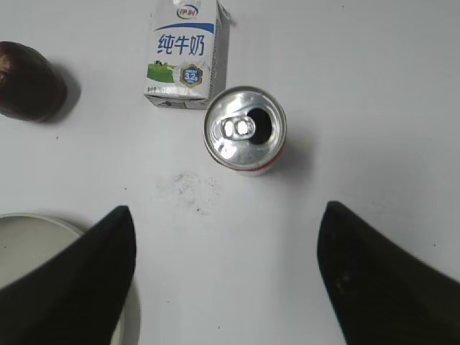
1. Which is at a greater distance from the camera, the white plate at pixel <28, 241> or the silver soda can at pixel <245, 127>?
the white plate
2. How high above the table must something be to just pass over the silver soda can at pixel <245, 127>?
roughly 14.3 centimeters
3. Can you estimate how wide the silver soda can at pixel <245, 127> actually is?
roughly 5.4 centimeters
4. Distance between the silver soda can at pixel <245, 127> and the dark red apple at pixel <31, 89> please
roughly 22.8 centimeters
